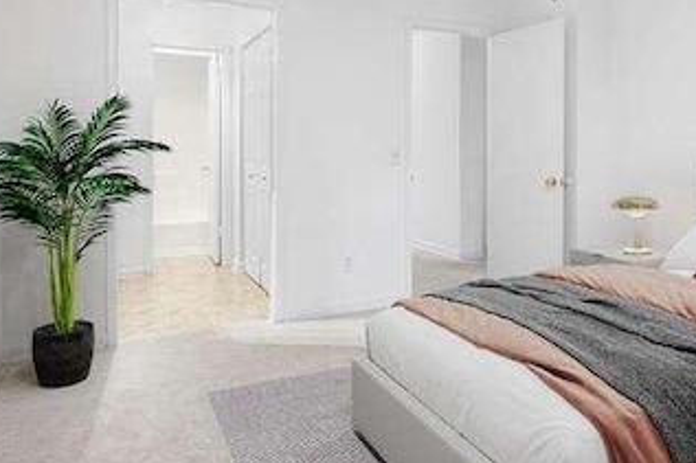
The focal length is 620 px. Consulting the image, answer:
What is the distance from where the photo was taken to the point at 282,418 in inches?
123

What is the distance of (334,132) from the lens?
460cm

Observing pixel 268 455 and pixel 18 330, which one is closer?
pixel 268 455

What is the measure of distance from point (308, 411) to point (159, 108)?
516cm

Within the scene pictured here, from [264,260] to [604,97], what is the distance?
10.2 ft

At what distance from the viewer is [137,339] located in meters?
4.40

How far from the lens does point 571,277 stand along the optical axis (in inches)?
117

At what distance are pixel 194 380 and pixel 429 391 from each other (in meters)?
1.79

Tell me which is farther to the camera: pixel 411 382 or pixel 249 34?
pixel 249 34

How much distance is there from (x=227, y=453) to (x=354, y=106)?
264 cm

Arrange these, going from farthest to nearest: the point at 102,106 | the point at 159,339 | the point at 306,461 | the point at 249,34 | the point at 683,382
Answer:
1. the point at 249,34
2. the point at 159,339
3. the point at 102,106
4. the point at 306,461
5. the point at 683,382

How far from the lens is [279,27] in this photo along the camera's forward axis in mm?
4327

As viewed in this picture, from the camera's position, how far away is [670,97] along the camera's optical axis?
395 centimetres

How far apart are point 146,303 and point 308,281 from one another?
4.85 ft

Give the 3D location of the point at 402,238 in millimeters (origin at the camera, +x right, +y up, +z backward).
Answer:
(459, -31, -4932)

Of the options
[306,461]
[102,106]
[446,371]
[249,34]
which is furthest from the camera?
[249,34]

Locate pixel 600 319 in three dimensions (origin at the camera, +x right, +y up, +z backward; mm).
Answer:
(976, -330, -2329)

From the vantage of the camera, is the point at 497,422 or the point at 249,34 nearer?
the point at 497,422

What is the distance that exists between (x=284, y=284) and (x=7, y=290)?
1648 millimetres

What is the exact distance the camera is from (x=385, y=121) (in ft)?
15.6

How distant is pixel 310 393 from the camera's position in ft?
11.1

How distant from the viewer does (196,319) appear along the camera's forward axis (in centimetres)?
483

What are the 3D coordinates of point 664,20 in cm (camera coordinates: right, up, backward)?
(222, 147, -392)
